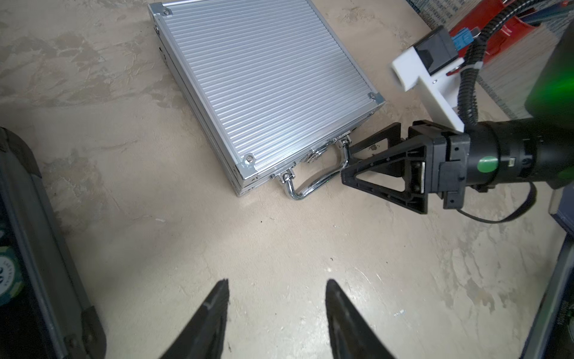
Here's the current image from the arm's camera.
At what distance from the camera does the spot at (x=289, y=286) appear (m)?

Approx. 0.215 metres

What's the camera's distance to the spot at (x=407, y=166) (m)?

Approx. 0.193 metres

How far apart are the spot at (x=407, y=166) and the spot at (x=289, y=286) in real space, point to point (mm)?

Approx. 165 millimetres

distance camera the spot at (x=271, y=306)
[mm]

Approx. 205 millimetres

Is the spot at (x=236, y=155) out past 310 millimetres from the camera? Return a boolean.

False

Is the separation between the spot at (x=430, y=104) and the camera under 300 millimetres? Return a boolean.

True

